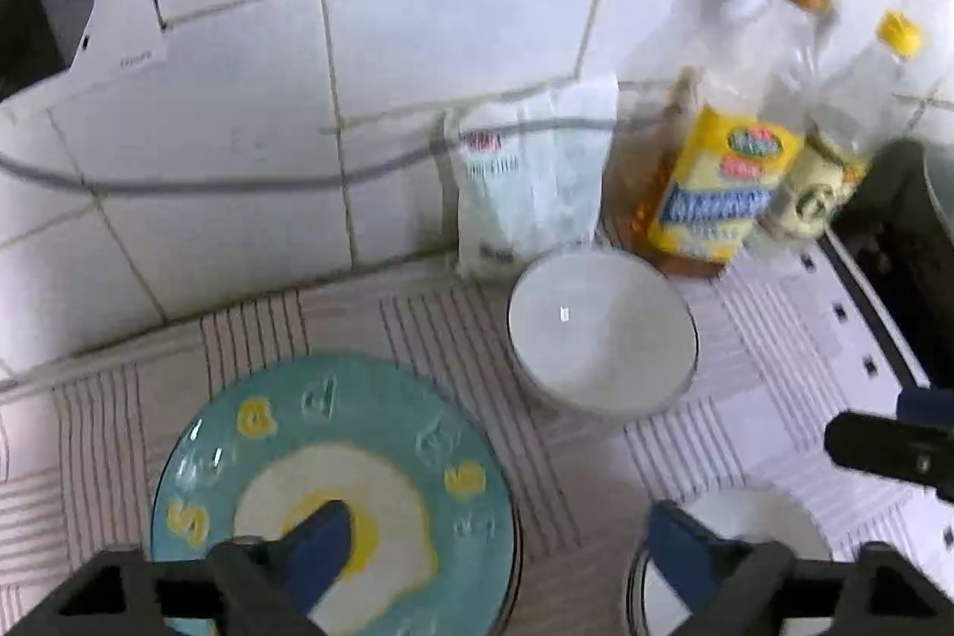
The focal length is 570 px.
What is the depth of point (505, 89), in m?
0.319
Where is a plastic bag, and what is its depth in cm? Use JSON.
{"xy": [527, 188], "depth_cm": 33.6}
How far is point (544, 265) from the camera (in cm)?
35.7
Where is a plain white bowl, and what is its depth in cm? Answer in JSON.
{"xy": [603, 340], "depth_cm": 38.7}
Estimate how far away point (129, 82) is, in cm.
21.6
